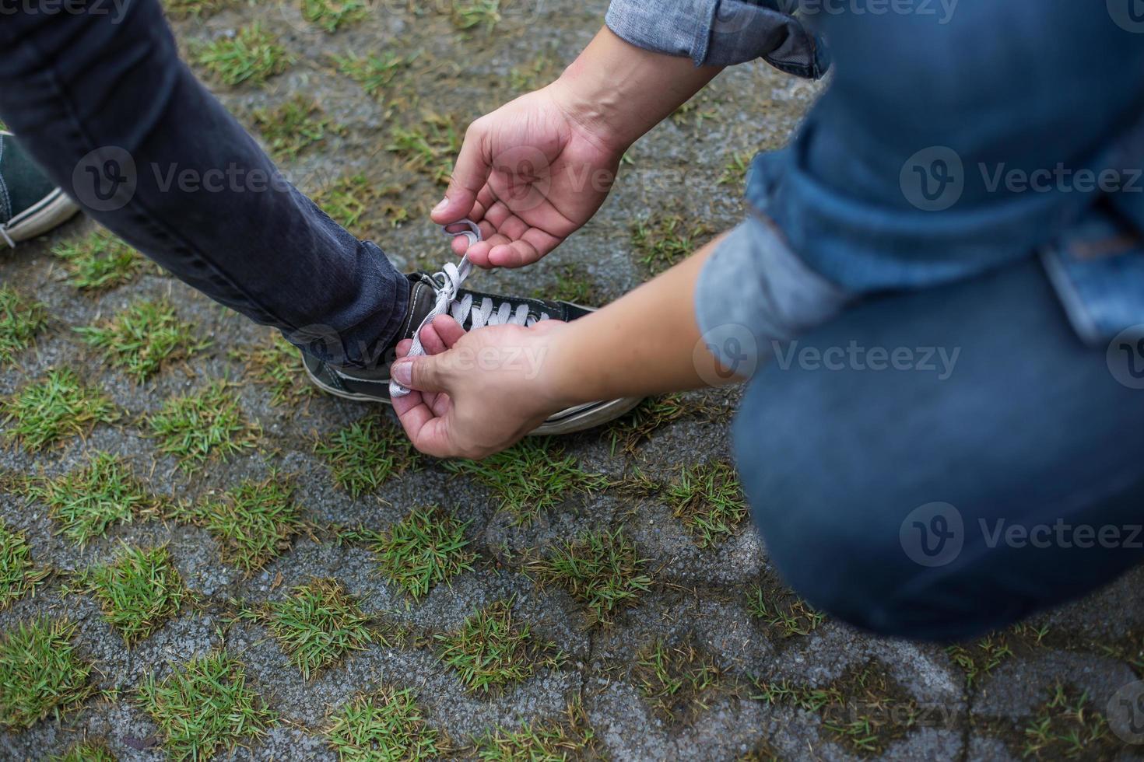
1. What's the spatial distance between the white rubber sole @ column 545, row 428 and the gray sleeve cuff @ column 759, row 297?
0.314 metres
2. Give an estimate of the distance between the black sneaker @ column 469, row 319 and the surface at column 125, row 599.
0.347 metres
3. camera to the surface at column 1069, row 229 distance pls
0.630 metres
